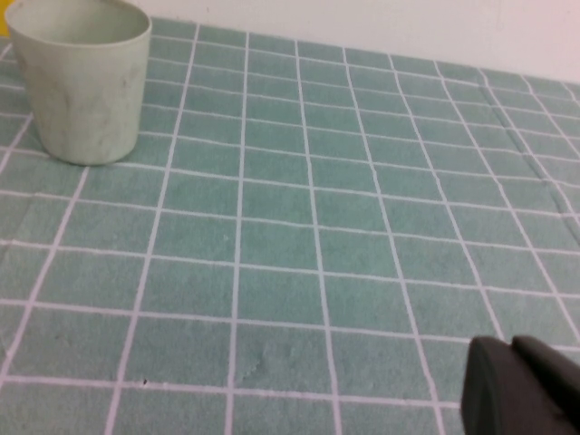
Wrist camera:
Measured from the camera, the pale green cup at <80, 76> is 0.30 m away.
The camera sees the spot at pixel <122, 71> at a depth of 0.31 m.
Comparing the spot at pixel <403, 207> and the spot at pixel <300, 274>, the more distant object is the spot at pixel <403, 207>.
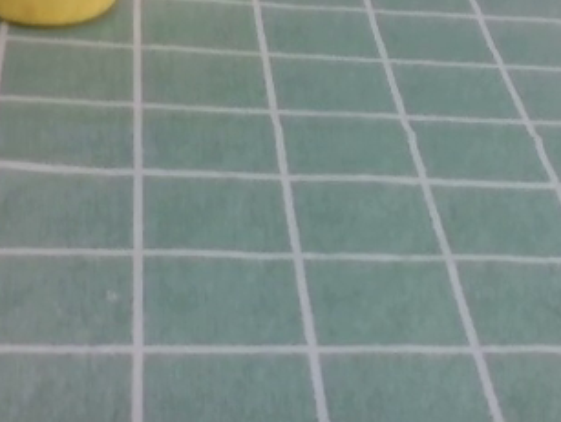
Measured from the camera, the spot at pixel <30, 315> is 0.32 m away.
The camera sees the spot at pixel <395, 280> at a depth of 0.35 m.
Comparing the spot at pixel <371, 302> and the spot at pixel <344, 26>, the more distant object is the spot at pixel <344, 26>.
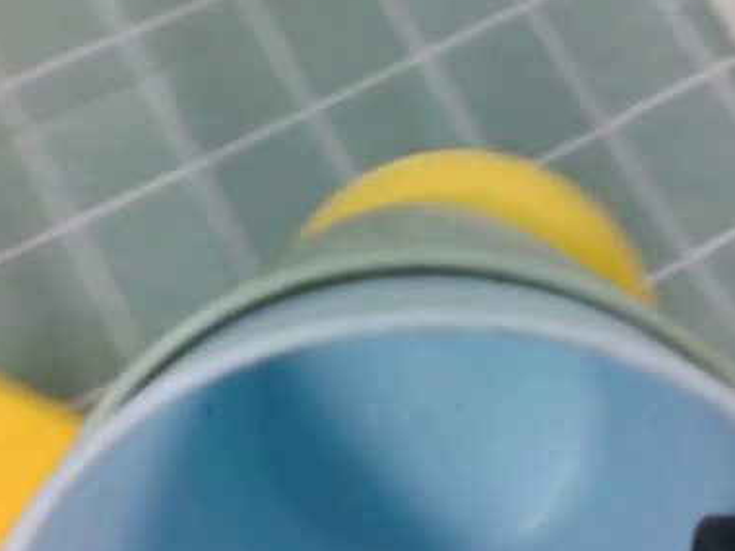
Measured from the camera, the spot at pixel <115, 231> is 0.35 m away.
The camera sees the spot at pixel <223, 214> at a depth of 0.36 m.
